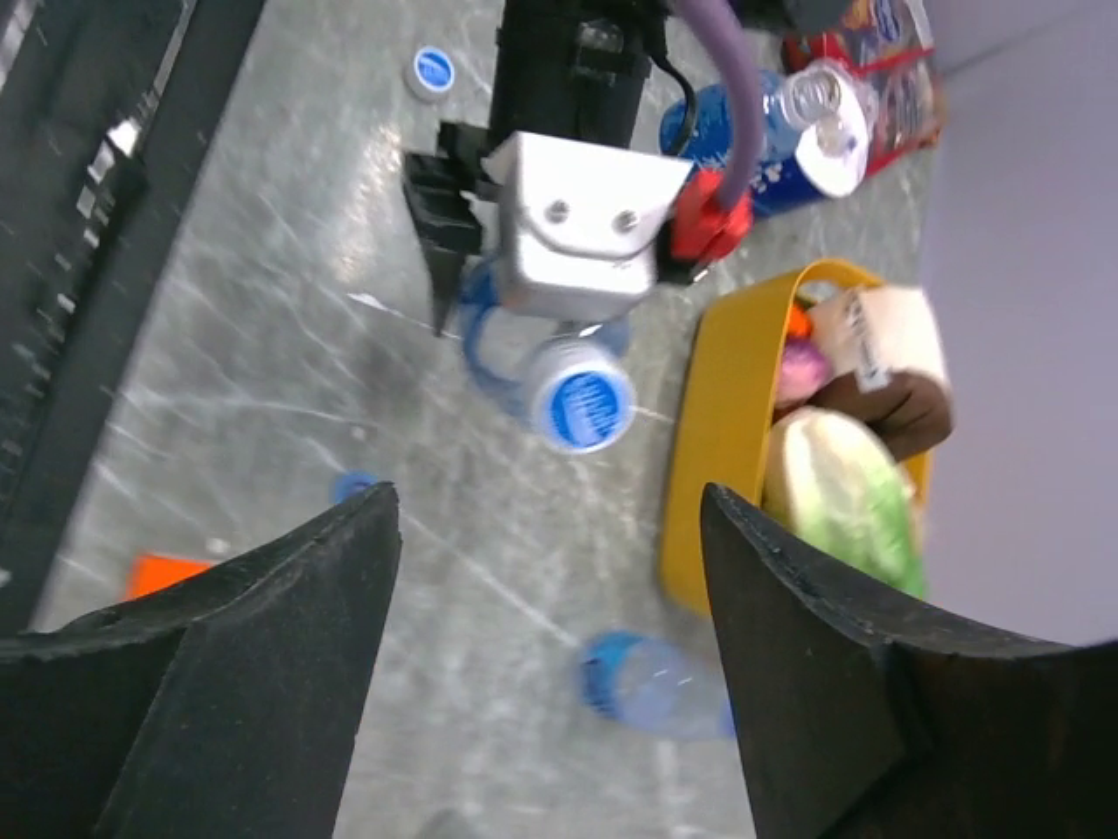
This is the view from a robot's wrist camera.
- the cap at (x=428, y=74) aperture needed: 32 millimetres
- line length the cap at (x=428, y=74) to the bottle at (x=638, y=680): 441 millimetres
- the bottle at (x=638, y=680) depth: 473 millimetres
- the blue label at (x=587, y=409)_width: 23 millimetres
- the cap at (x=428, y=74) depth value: 469 millimetres
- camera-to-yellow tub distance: 533 millimetres
